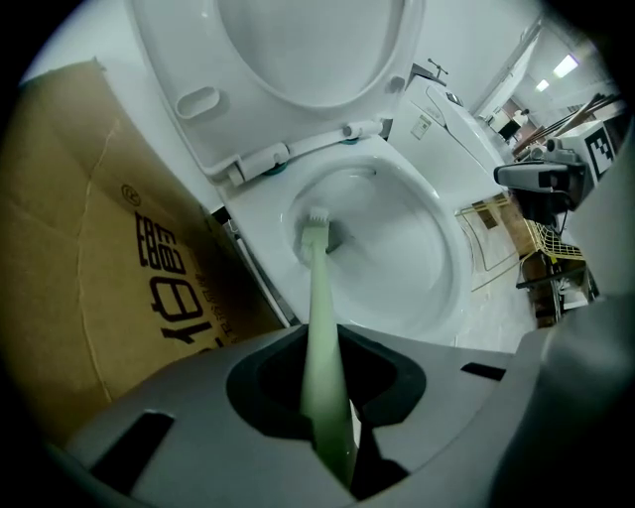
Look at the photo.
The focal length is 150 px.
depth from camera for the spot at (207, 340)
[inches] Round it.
Roughly 5 in
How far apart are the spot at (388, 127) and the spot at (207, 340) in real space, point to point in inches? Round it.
Roughly 41 in
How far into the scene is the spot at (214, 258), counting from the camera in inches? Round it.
Roughly 12 in
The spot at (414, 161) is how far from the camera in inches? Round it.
Roughly 23 in
